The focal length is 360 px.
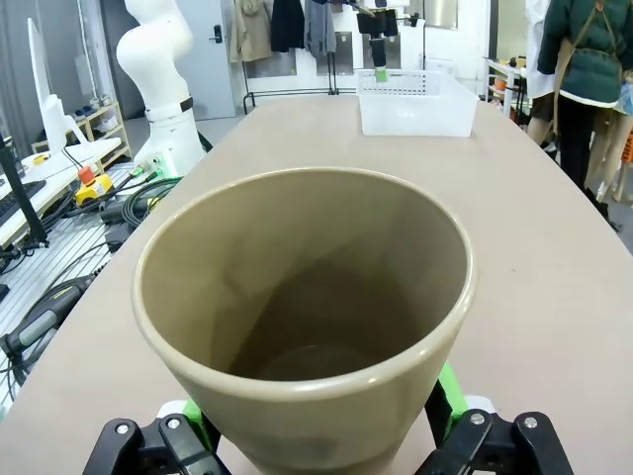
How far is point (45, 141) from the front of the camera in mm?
2177

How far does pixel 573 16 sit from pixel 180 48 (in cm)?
157.6

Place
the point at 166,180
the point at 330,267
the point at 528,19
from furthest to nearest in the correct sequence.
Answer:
the point at 528,19, the point at 166,180, the point at 330,267

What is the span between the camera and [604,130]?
1447 mm

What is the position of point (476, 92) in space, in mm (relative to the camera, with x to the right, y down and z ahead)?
(1746, -1739, 3443)

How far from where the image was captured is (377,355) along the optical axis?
0.158 metres

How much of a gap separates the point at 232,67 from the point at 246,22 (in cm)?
54.5

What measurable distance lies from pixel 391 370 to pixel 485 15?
412.7 centimetres

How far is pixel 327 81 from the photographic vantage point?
12.050 feet

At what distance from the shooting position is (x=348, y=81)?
360.0 centimetres

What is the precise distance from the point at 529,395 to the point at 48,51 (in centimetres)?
394.4

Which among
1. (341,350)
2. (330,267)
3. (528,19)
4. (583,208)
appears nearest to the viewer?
(330,267)

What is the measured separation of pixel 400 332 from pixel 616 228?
2.419 metres

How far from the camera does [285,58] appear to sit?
140.55 inches

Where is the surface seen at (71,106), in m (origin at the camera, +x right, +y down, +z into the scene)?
(-2.455, -1.439, 2.800)

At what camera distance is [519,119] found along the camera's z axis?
233.9 centimetres

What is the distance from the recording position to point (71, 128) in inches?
34.92

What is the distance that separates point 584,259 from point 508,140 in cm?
34.4

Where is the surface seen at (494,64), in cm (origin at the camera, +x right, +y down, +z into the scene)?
(144.3, -151.9, 243.0)

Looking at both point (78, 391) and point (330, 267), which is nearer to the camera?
point (330, 267)

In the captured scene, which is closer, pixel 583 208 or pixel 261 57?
pixel 583 208

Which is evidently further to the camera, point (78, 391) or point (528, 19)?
point (528, 19)

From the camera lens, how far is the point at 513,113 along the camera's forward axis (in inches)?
95.48
